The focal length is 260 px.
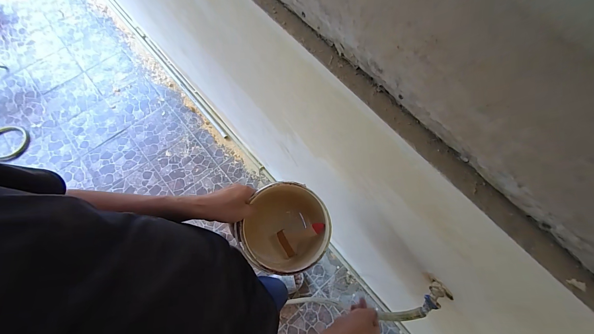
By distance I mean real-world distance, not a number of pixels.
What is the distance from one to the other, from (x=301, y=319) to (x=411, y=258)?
88.2cm

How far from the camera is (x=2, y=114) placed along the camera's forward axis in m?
1.65

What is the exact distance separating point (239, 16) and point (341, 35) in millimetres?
243

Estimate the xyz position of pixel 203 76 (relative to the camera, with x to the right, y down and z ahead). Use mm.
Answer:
(-568, -549, 1577)

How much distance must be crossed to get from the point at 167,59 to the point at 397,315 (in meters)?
1.97

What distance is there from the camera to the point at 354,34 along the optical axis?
0.35 metres

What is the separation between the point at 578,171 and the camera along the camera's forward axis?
0.25 m

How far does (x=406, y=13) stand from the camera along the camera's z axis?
0.27 metres

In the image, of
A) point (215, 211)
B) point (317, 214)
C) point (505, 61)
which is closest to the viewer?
point (505, 61)

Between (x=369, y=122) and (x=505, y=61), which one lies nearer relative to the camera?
(x=505, y=61)

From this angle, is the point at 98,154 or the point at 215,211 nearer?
the point at 215,211

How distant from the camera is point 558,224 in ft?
0.98

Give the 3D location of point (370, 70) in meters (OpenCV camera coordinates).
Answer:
(0.107, -0.140, 0.376)

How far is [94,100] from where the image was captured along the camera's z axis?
67.44 inches

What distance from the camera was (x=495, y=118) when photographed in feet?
0.90

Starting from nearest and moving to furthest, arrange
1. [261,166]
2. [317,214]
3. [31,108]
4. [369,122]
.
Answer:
1. [369,122]
2. [317,214]
3. [261,166]
4. [31,108]

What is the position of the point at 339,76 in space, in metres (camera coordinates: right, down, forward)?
(0.065, -0.138, 0.397)

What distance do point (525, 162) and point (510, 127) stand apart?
48 mm

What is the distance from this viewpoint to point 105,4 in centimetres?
201.1

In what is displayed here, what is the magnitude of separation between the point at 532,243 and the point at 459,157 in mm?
132

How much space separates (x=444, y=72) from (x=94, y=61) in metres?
2.30

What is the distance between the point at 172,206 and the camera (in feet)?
1.42

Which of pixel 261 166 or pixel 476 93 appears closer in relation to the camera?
pixel 476 93
